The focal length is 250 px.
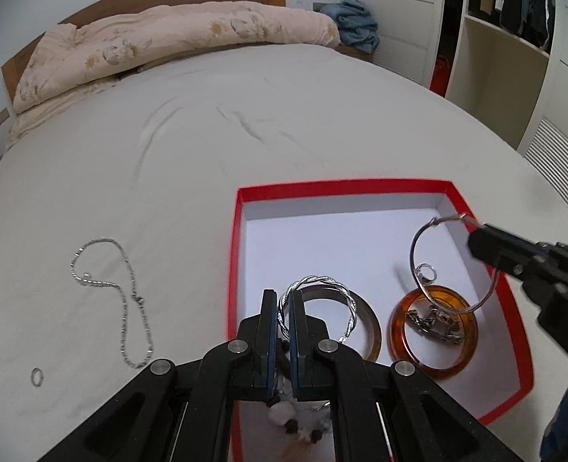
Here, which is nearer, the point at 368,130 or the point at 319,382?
the point at 319,382

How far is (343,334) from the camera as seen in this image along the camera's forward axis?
15.1cm

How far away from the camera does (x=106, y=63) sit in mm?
615

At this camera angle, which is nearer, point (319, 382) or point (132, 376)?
point (319, 382)

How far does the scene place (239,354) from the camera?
7.3 cm

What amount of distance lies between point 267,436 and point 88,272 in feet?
0.68

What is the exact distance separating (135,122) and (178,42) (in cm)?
61.5

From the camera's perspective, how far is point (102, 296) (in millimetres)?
166

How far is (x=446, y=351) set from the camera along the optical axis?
131 millimetres

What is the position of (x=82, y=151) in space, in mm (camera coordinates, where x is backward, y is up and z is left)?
(-336, 150, 384)

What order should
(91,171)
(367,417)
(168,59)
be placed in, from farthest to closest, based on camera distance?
(168,59), (91,171), (367,417)

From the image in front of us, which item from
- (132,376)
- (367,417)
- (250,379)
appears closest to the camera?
(367,417)

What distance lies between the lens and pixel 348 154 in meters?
0.28

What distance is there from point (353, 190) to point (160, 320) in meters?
0.18

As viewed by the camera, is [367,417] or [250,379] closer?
[367,417]

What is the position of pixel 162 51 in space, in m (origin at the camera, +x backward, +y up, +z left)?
(-0.690, 0.704, 0.477)

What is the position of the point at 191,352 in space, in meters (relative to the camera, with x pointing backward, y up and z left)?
(-0.145, -0.083, 0.062)

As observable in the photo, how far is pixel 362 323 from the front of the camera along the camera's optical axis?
0.15 metres

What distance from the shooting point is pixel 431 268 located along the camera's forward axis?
17.6 cm

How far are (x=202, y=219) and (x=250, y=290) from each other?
0.285 ft

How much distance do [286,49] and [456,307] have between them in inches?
37.30

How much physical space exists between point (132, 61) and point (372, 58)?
1.28 m

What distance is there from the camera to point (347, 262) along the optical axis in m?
0.18
